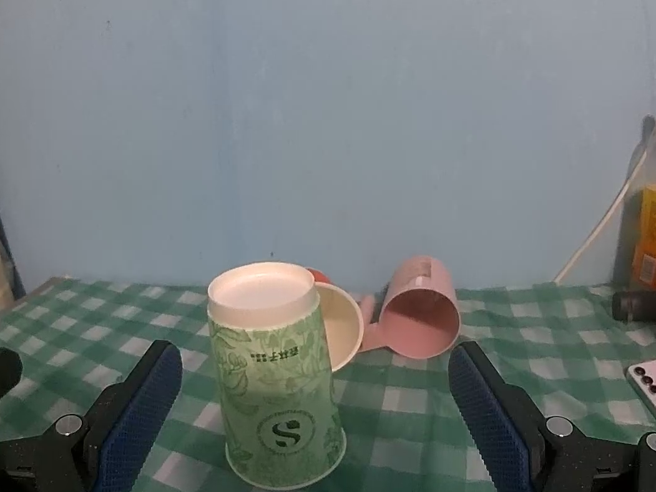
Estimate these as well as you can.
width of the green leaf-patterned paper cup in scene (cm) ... 6.3
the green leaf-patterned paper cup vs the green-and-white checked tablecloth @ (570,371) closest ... green leaf-patterned paper cup
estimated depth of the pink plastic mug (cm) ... 37.8
